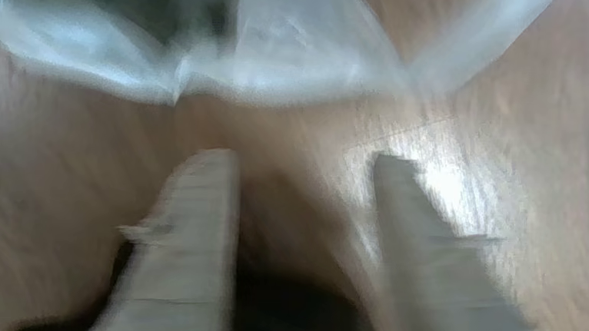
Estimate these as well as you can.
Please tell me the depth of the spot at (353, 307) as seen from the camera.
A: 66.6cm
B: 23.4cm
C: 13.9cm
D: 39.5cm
A
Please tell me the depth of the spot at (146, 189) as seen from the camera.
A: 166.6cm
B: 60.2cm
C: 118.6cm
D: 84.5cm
B
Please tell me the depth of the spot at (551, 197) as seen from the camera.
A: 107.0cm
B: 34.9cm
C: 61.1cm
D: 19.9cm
C
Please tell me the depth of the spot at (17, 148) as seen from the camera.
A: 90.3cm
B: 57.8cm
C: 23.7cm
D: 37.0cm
B
